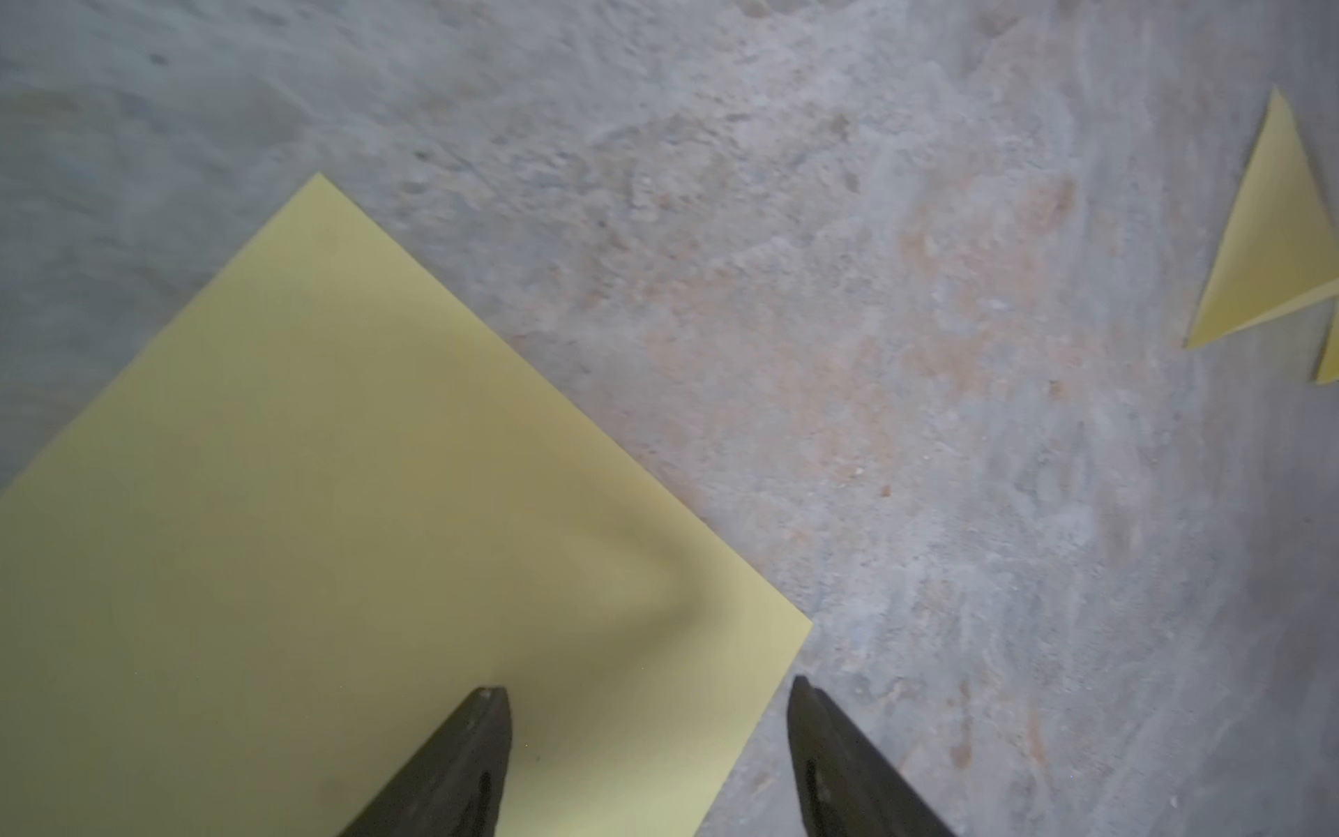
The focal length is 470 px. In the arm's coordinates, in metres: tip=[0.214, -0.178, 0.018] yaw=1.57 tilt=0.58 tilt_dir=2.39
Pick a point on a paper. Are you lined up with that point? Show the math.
Paper: at (326, 508)
Where the gripper would land: (637, 679)
Offset right in the image ≈ -0.056 m
Offset up in the image ≈ 0.040 m
Image right, in the arm's axes = (cos(yaw), sin(yaw)) = (cos(1.57), sin(1.57)) = (0.001, 1.000)
Image up, in the arm's axes = (-sin(yaw), cos(yaw)) = (-1.000, 0.001)
Move = offset right · image right + offset up · image up = -0.056 · (0.001, 1.000) + 0.040 · (-1.000, 0.001) = (-0.040, -0.056) m
Target = tip + move = (0.214, -0.178) + (-0.040, -0.056) = (0.174, -0.234) m
Distance to move = √((-0.040)² + (-0.056)²) = 0.069 m
Lined up (within 0.02 m)? 0.069 ≥ 0.02, so no
